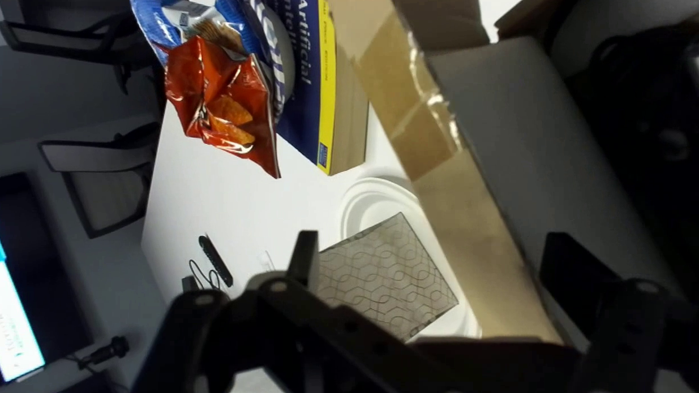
- Identify the one closer to the camera: the point at <121, 246> or the thick navy book located at <307, 112>. Format: JSON
- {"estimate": "thick navy book located at <307, 112>"}
- depth check: the point at <42, 19> beyond the point at <319, 90>? Format: JSON
- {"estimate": true}
- Hey, which is nearer the camera, the point at <96, 278> or the point at <302, 85>? Format: JSON
- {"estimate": "point at <302, 85>"}
- is the point at <29, 354> further away than 1.6m from cam
Format: JSON
- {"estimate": true}
- Work out how far the point at <648, 300> is from the camera's viewpoint. (Unit: m) Format: JSON
- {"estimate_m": 0.109}
- Calculate the distance from the thick navy book located at <307, 112> to the point at <319, 90>. (Unit: m) Format: JSON
- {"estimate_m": 0.037}
- Now find how far the point at <42, 19> is from the point at <121, 246>. (Unit: m) Format: JSON
- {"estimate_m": 1.440}
